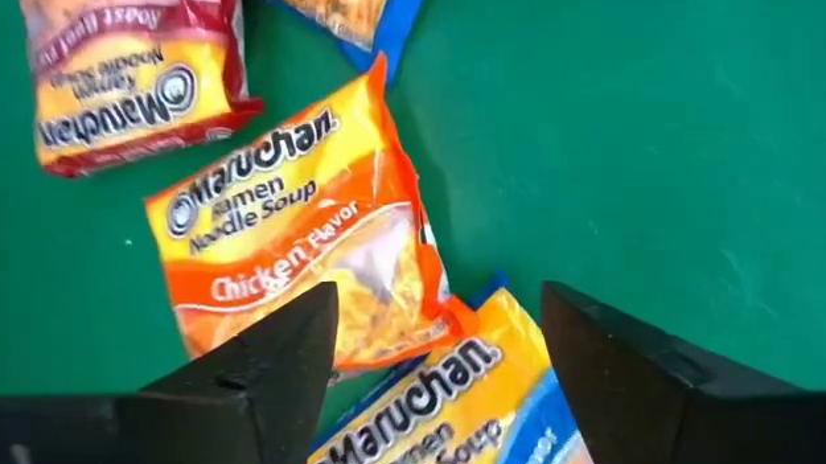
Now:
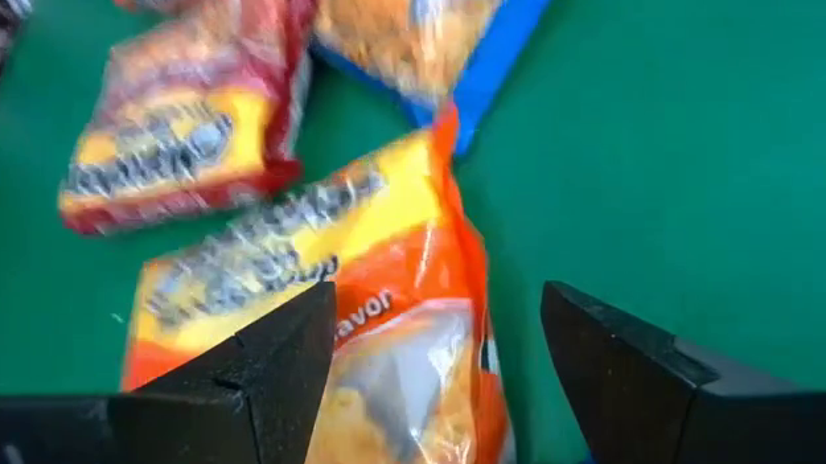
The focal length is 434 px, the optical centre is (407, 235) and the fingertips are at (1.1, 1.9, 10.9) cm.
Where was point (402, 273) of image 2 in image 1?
[363, 189]
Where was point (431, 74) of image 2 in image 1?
[358, 17]
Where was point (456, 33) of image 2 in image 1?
out of view
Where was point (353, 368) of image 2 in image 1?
[342, 255]
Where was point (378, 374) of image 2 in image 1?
[359, 257]
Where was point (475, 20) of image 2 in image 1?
out of view
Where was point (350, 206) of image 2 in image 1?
[315, 142]
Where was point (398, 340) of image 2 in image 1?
[367, 235]
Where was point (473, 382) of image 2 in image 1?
[418, 252]
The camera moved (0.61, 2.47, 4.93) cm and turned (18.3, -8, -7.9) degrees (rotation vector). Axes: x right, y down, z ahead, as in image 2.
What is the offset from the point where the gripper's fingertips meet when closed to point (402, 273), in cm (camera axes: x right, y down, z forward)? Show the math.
In image 1: (363, 189)
Lens distortion: small
With the camera's turn undone = (363, 189) rotated by (-18.3, 8, 7.9) degrees = (421, 327)
Disparity in y = 327 − 273 = 54 px
Pixels from centre = 327 − 235 = 92 px
Depth = (focal length × move down − pixels from centre × move ahead) ÷ disparity = (434 × 2.47 − 92 × 4.93) ÷ 54 = (1071.98 − 453.56) ÷ 54 = 618.42 ÷ 54 = 11.5 cm
Right of the camera = (x − centre x) × depth ÷ focal length = (402 − 407) × 11.5 ÷ 434 = -0.1 cm
Down from the camera = (y − centre y) × depth ÷ focal length = (273 − 235) × 11.5 ÷ 434 = 1.0 cm
Offset = (right, down, depth) − fingertips = (-0.1, 1.0, 11.5) − (1.1, 1.9, 10.9) = (-1.2, -0.9, 0.6) cm
Would closing now pinch that exact spot? maybe
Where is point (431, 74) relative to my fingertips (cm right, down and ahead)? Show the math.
In image 1: (358, 17)
Lens distortion: small
With the camera's turn undone = (358, 17) rotated by (-18.3, 8, 7.9) degrees = (439, 171)
Disparity in y = 171 − 74 = 97 px
Pixels from centre = 171 − 235 = -64 px
Depth = (focal length × move down − pixels from centre × move ahead) ÷ disparity = (434 × 2.47 − (-64) × 4.93) ÷ 97 = (1071.98 − (-315.52)) ÷ 97 = 1387.5 ÷ 97 = 14.3 cm
Right of the camera = (x − centre x) × depth ÷ focal length = (431 − 407) × 14.3 ÷ 434 = 0.8 cm
Down from the camera = (y − centre y) × depth ÷ focal length = (74 − 235) × 14.3 ÷ 434 = -5.3 cm
Offset = (right, down, depth) − fingertips = (0.8, -5.3, 14.3) − (1.1, 1.9, 10.9) = (-0.3, -7.2, 3.4) cm
Would closing now pinch that exact spot? no
